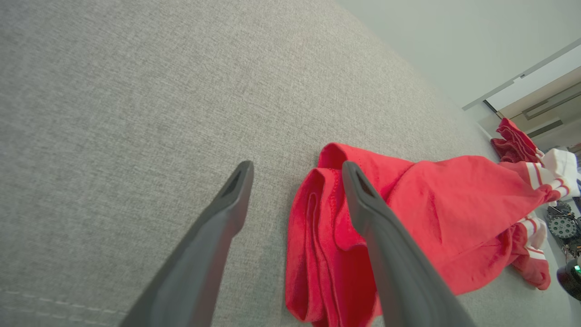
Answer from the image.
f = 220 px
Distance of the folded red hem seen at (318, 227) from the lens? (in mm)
Maybe 134 mm.
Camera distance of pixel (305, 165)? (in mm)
Roughly 154 mm.
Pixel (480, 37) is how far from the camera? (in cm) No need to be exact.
Somewhere near 60 cm.
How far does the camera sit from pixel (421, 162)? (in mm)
It's 200 mm away.
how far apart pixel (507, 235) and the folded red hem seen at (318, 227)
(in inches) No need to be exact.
Best guess: 10 in.
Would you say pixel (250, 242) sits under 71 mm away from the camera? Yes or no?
No.
